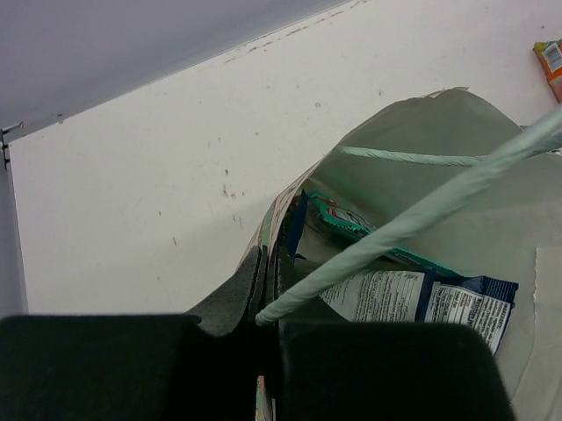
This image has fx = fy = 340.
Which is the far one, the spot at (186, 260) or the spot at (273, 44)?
The spot at (273, 44)
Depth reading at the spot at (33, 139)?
21.1 in
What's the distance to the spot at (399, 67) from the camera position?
19.7 in
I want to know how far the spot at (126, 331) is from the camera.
1.5 in
